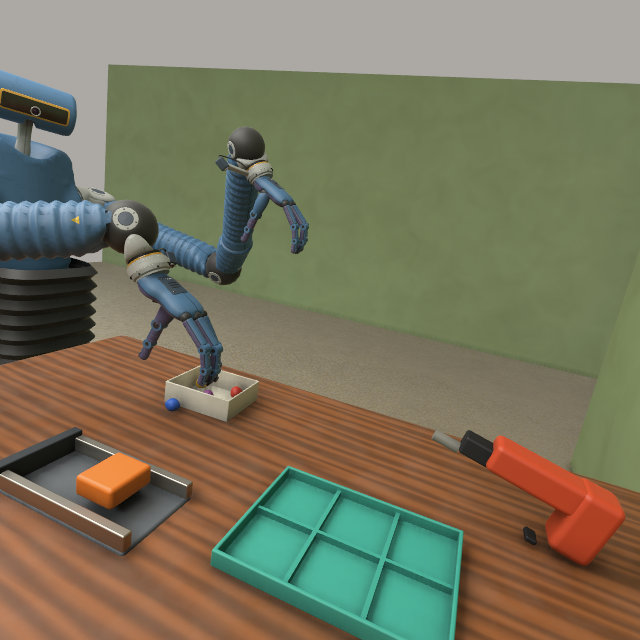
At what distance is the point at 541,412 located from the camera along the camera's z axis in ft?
10.298

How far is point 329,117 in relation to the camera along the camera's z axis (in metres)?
4.798

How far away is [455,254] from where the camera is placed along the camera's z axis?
455.1 cm

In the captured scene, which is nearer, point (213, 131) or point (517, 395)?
point (517, 395)

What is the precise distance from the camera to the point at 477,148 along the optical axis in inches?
169.54

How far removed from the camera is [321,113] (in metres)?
4.824

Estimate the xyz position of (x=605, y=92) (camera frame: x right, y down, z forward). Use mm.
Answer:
(2591, -2065, 3854)

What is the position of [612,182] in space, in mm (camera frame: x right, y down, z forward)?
(2718, -1278, 3945)

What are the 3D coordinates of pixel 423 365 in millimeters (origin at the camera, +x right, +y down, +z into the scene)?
(930, 409, 3815)

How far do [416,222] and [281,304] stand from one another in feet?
6.317

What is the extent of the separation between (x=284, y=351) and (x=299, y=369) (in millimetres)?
405

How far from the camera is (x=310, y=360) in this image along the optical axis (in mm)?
3480

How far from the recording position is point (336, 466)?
646 millimetres

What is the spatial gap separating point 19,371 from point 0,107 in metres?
0.744

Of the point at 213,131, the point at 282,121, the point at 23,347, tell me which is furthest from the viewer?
the point at 213,131

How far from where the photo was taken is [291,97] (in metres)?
4.920

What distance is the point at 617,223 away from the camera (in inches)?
156.83

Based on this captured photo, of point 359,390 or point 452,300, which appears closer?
point 359,390

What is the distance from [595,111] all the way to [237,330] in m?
3.875

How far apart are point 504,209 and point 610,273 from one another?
1.160 m

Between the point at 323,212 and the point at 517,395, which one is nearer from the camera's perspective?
the point at 517,395

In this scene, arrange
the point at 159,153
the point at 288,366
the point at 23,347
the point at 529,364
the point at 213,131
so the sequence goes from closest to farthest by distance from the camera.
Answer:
the point at 23,347 → the point at 288,366 → the point at 529,364 → the point at 213,131 → the point at 159,153

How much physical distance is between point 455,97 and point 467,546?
185.24 inches
